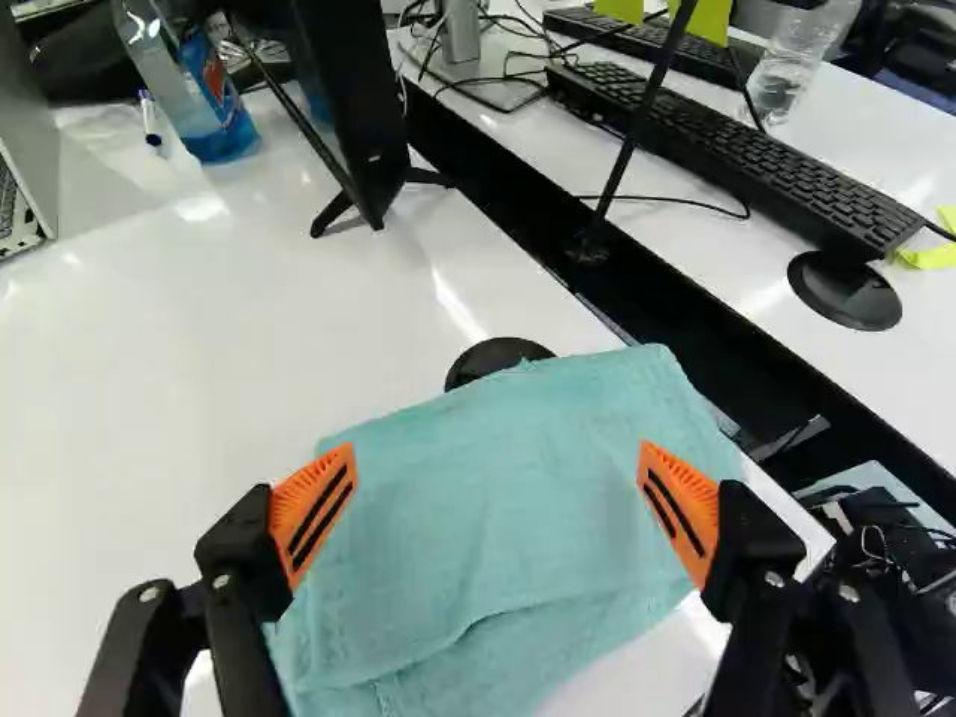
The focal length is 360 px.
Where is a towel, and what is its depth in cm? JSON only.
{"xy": [493, 508], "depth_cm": 18.2}
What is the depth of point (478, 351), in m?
0.266
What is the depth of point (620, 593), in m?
0.168
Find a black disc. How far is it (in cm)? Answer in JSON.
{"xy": [499, 356], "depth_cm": 26.4}
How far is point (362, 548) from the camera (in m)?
0.179
